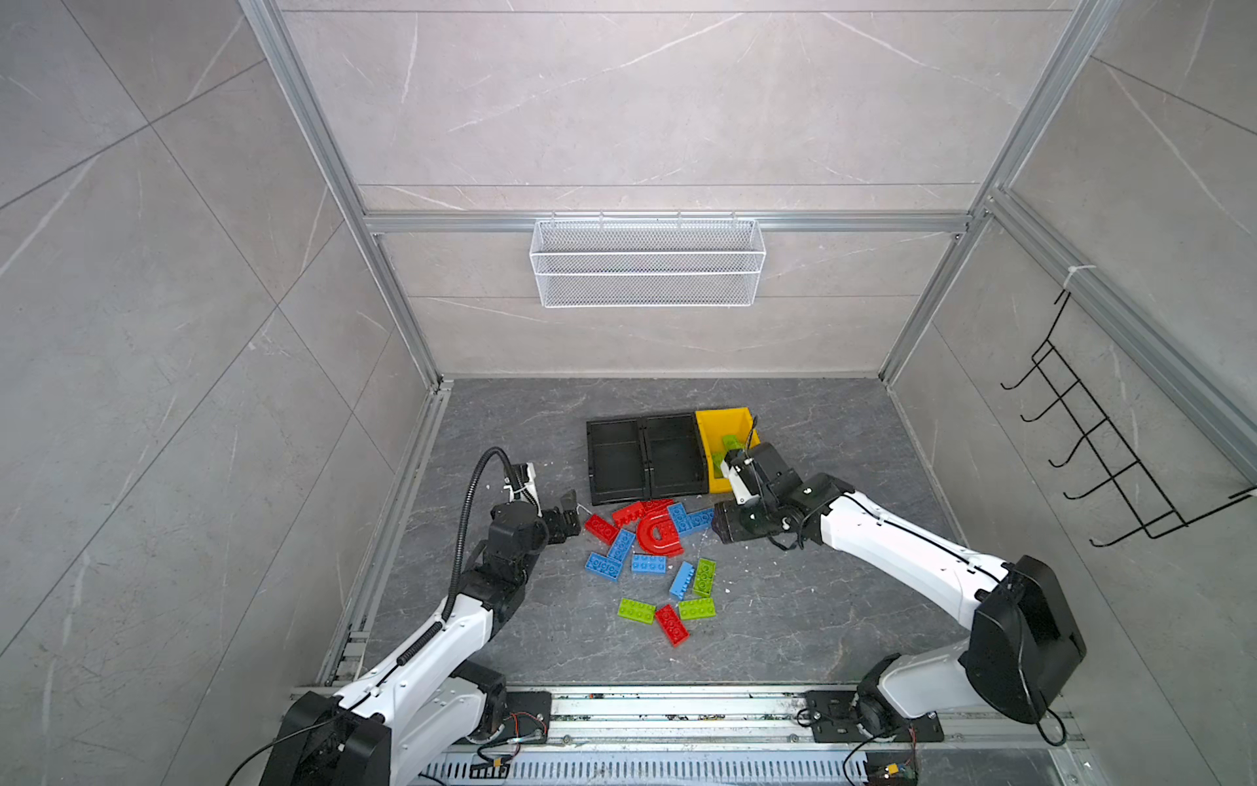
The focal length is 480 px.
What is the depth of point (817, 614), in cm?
85.9
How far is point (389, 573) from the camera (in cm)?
91.3
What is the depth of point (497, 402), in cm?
118.2
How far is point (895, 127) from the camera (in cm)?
82.6
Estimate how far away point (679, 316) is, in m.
1.129
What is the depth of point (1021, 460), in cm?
86.0
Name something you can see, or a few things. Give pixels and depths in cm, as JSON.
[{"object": "red flat lego plate", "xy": [607, 532], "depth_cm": 93.5}, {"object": "blue lego brick", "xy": [601, 564], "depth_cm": 89.8}, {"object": "white wire mesh basket", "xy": [573, 268], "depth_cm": 90.3}, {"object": "black wire hook rack", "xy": [1157, 516], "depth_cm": 59.1}, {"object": "red long lego brick", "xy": [632, 514], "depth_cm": 95.9}, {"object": "blue long lego brick", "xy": [620, 547], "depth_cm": 91.9}]
